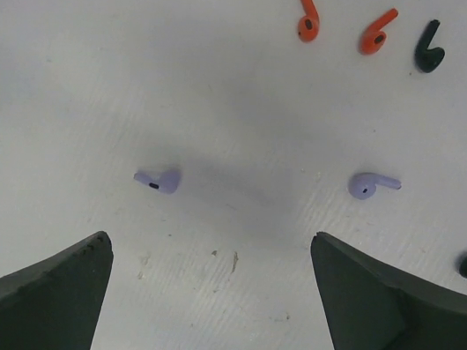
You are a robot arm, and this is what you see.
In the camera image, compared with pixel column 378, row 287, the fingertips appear higher.
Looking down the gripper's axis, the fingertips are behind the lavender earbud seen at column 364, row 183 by 70 mm.
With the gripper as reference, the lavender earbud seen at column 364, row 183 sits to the right.
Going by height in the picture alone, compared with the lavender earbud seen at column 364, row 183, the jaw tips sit lower.
